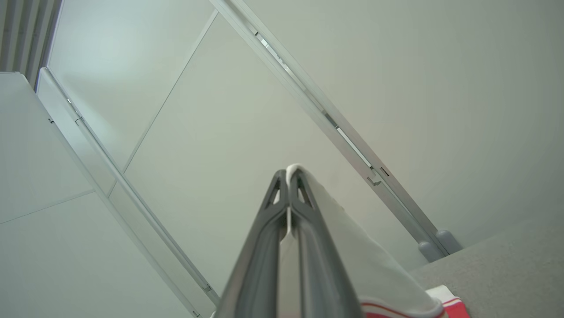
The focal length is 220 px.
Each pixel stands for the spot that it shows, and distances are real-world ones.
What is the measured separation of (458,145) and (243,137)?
1.752ft

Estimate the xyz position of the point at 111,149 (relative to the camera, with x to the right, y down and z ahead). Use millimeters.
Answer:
(-663, -31, 821)

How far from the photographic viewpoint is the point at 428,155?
1.630ft

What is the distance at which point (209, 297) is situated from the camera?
2.866 ft

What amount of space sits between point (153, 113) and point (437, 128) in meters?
0.816

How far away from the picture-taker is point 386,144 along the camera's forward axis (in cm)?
51.5

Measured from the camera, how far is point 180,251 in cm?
83.9

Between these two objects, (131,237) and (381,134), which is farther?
(131,237)

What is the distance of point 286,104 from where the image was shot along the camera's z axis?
58.1 cm

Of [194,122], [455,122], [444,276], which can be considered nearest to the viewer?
[444,276]

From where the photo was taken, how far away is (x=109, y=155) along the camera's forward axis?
0.836 meters

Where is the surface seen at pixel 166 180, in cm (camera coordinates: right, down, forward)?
(-41.1, 8.3, 76.3)

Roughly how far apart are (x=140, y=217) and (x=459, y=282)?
0.993 m

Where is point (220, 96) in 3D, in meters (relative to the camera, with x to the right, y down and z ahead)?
(-0.180, -0.177, 0.626)

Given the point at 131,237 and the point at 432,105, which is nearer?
the point at 432,105

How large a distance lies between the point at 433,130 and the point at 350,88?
21.0 centimetres

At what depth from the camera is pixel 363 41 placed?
49.3 cm

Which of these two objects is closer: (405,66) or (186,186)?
(405,66)

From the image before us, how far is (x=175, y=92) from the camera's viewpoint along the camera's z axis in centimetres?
67.2

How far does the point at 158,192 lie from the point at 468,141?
943mm

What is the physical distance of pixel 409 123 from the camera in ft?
1.605

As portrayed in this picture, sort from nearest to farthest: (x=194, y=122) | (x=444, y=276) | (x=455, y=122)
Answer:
1. (x=444, y=276)
2. (x=455, y=122)
3. (x=194, y=122)

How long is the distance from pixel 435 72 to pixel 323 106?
0.828 feet
